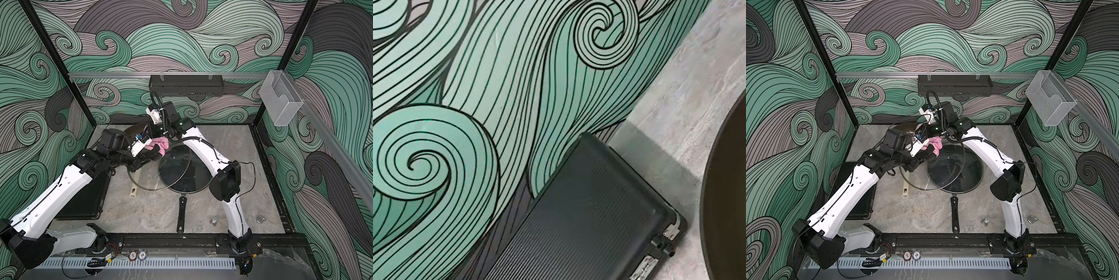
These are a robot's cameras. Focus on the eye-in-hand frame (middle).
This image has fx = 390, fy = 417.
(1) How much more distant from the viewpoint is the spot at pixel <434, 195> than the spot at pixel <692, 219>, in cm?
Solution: About 17.9 cm
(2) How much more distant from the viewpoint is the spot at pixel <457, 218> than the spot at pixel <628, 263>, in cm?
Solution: About 22.8 cm
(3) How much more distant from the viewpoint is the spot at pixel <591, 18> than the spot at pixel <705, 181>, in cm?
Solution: About 24.2 cm
